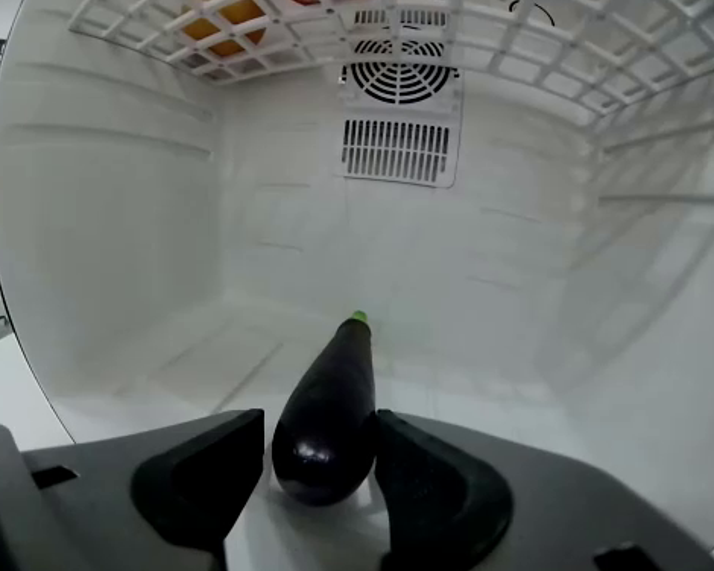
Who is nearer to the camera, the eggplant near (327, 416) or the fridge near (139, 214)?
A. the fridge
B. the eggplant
B

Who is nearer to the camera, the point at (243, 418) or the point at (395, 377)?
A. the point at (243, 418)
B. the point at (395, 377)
A

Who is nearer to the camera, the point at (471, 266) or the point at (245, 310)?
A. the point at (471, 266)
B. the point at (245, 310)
A

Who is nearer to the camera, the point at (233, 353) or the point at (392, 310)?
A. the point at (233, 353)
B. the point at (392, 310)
A

